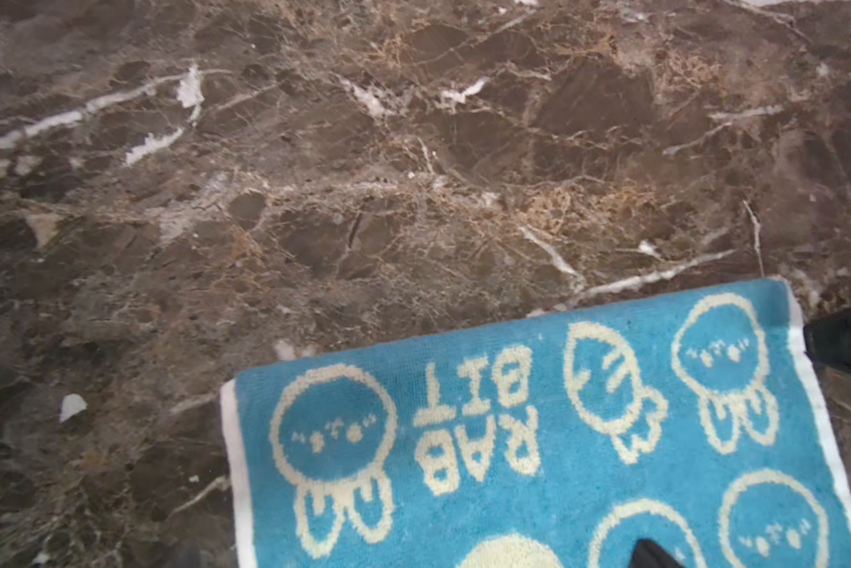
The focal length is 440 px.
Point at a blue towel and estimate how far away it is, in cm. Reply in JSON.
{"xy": [456, 473], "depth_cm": 18.0}
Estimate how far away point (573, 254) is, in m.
0.213
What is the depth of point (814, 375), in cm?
20.6
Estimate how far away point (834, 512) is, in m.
0.194
